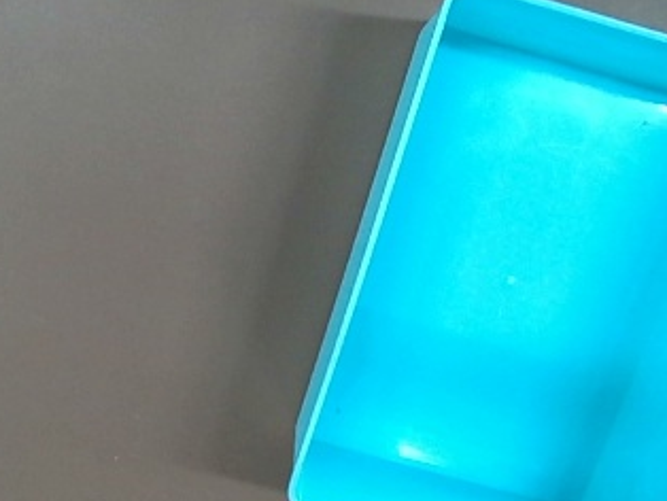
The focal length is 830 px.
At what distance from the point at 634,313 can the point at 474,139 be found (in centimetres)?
16.8

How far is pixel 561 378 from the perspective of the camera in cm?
60.7

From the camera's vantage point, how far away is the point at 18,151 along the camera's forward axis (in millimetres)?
542

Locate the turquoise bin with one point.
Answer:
(347,344)

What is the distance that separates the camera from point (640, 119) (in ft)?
1.915

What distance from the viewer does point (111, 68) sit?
541 mm

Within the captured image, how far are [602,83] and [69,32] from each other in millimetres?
350

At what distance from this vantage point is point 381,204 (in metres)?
0.477

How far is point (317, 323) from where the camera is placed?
58.4 cm

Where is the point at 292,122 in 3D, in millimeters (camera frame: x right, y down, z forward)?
(-29, -85, 560)

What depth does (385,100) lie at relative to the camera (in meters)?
0.564

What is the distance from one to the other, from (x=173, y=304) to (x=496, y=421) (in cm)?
24.8

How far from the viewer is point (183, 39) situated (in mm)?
543

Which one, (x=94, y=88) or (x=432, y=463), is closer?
(x=94, y=88)

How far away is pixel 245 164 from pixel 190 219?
5.3 cm

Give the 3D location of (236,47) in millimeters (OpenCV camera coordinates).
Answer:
(-65, -132, 548)

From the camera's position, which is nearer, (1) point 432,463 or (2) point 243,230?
(2) point 243,230
